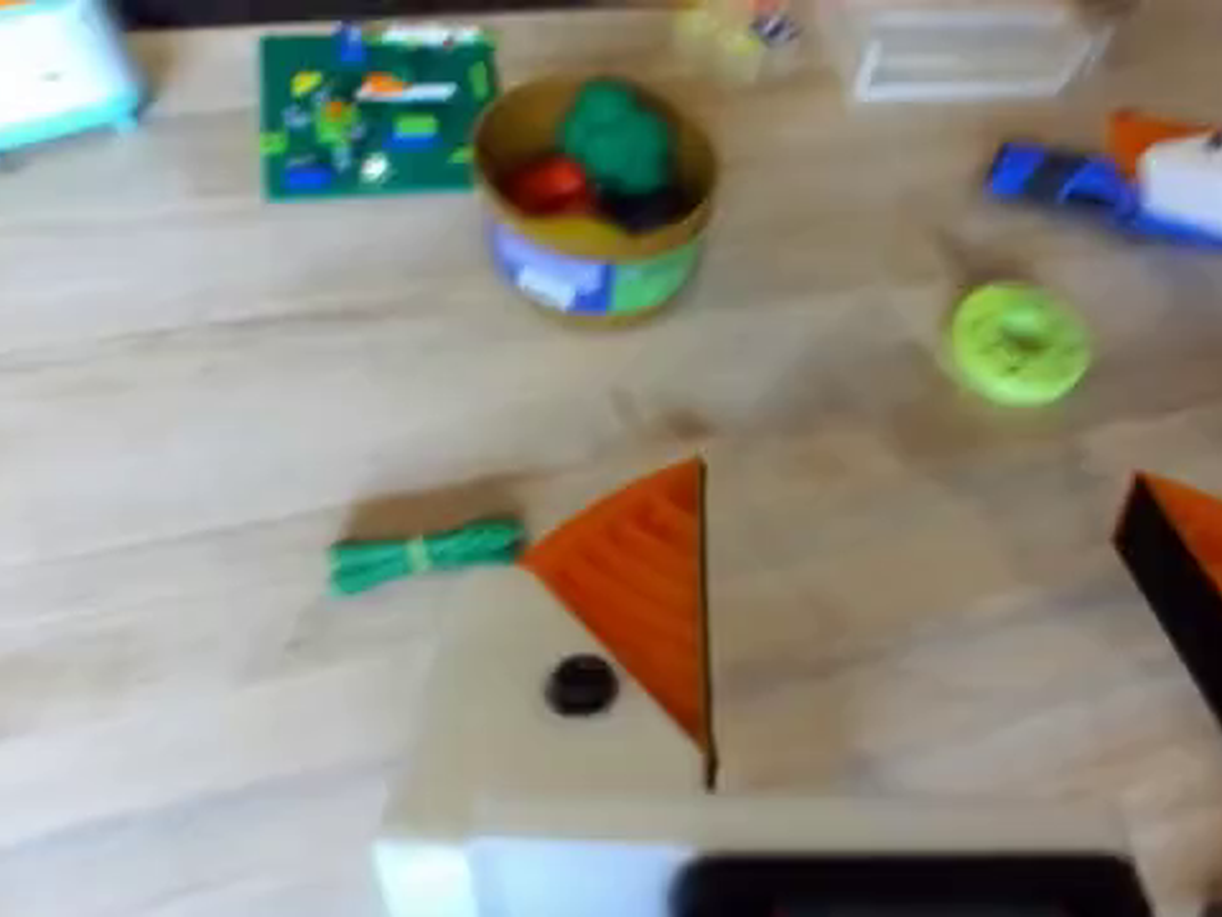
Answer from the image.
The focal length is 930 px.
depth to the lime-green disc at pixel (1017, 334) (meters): 0.62
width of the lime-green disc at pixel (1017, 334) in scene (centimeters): 9
